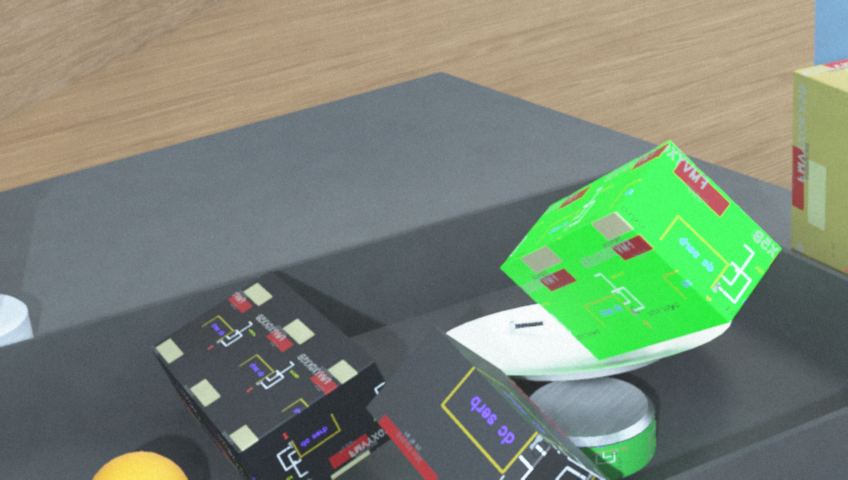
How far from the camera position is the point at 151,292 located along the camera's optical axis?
3.965ft

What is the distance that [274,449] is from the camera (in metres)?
0.85

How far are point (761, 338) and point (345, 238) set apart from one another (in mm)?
413

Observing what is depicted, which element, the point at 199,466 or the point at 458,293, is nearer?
the point at 199,466

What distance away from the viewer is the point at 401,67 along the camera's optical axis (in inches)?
162.27

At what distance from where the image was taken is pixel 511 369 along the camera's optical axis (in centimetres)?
95.2

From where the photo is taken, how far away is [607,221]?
0.80 metres

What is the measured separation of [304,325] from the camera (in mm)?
929

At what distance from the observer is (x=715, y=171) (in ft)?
4.43

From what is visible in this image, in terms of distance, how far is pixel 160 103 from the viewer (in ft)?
13.14

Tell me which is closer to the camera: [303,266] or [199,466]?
[199,466]

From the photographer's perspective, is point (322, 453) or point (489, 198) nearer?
point (322, 453)

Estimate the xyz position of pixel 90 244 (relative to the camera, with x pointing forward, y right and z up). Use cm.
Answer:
(132.3, -31.4, -0.4)

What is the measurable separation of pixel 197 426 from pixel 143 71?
137.50 inches

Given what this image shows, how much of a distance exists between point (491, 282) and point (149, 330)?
11.20 inches

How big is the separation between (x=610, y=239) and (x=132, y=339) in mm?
376

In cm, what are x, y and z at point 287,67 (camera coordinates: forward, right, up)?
(423.4, -41.1, 52.0)
